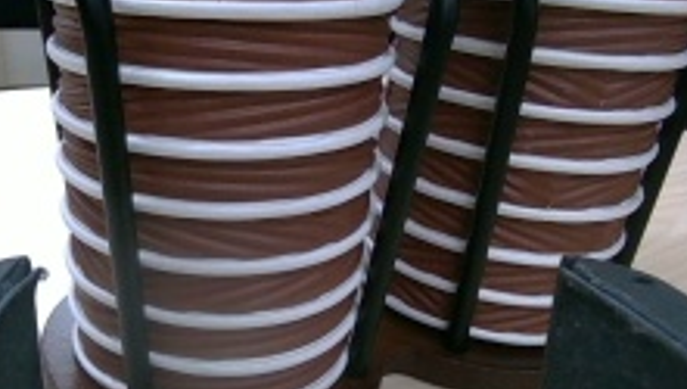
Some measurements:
Which of the surface at (132, 259) and the surface at (377, 175) is the camera farther from? Answer: the surface at (377, 175)
What's the z-distance of the surface at (244, 225) from the camera, in cm? Answer: around 15.1 cm
From where the camera stands, is the surface at (355, 350) or the surface at (324, 57) closer? Answer: the surface at (324, 57)
Any idea how far the surface at (551, 241) is from the surface at (132, 259), in cm? Answer: around 12.3 cm
Tell me how far into the scene the surface at (480, 14) sits, measured from the camera. I need it in cm. Answer: around 19.3 cm
